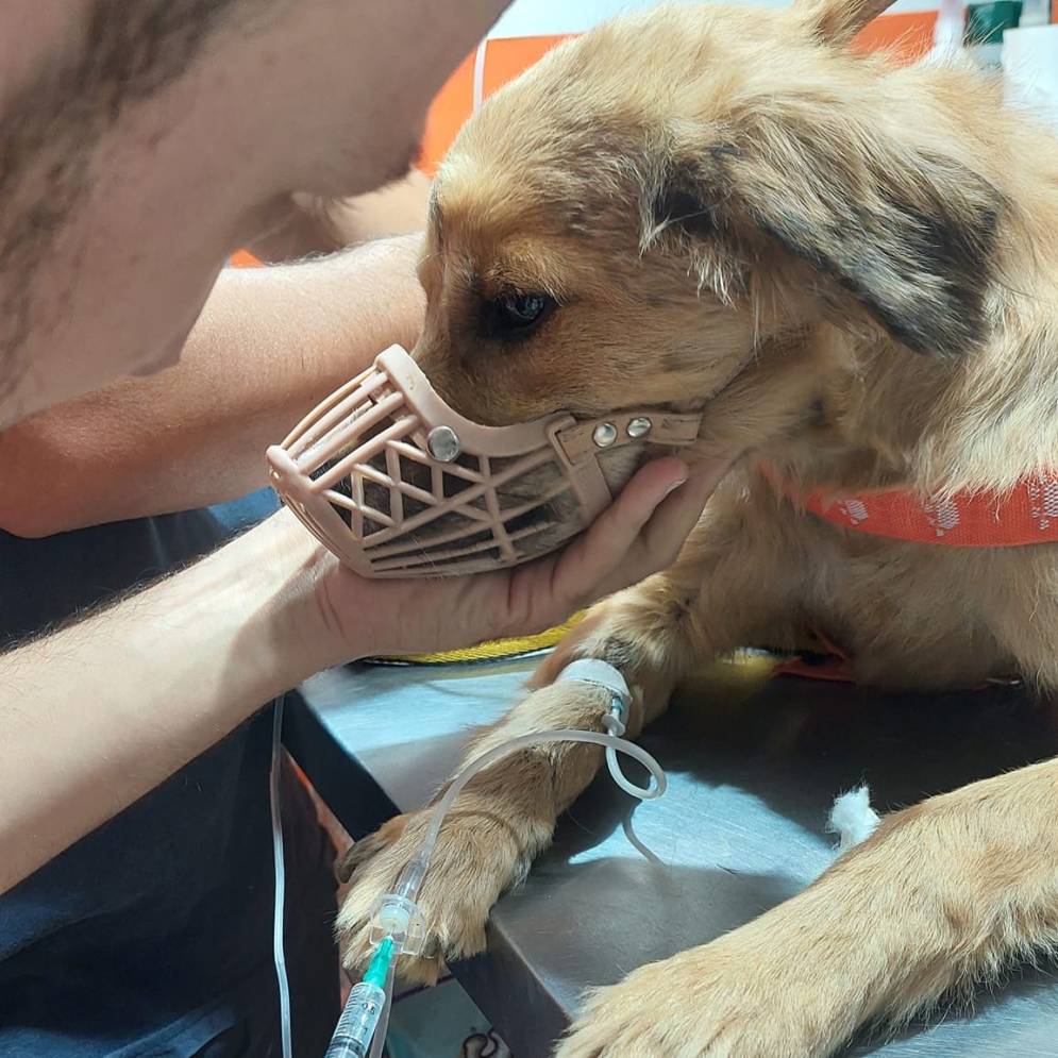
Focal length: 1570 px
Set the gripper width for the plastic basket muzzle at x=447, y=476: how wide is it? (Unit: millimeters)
84
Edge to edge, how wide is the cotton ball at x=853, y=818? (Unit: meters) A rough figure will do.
0.02
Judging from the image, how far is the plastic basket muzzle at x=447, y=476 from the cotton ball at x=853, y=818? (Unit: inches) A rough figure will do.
8
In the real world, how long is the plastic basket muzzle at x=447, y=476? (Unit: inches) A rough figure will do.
6
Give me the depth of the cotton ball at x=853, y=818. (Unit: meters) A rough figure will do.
0.57
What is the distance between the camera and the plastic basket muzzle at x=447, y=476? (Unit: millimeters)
570
